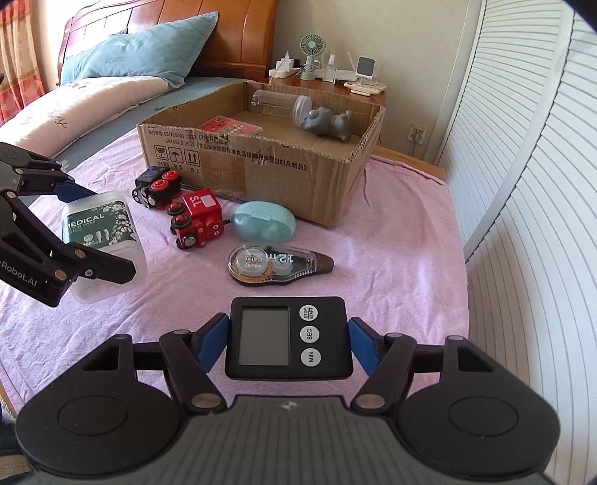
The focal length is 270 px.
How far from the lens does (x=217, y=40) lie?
36.27 inches

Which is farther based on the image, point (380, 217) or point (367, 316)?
point (380, 217)

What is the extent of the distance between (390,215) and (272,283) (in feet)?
0.537

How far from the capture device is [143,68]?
81.1 cm

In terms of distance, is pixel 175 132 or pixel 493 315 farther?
pixel 493 315

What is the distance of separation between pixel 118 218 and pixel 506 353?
53.2 centimetres

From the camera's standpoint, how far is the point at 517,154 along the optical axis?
395 mm

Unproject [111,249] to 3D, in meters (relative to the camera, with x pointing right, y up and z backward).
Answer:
(-0.116, 0.004, -0.155)

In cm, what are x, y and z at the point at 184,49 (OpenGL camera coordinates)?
(-42.0, 82.8, -83.3)

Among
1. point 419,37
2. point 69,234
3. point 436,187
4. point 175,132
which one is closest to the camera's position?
point 69,234

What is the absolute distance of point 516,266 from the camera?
0.367m

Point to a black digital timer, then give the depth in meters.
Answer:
(289,335), 0.130 meters

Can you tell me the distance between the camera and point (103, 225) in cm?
16.8

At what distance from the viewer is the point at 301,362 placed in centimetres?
12.1

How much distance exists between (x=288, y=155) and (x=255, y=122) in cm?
24.1

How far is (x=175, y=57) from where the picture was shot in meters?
0.822

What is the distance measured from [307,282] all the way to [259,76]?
1.093 meters

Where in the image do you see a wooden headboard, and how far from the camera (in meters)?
(231, 34), 0.890 meters

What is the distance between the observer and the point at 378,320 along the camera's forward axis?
0.679ft
